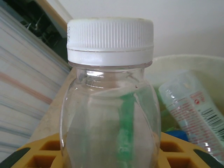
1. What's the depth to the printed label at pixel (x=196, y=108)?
Around 0.162m.
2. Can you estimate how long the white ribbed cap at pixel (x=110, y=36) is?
I'd guess 0.043m.
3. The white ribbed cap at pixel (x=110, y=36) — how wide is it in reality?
It measures about 0.020m.
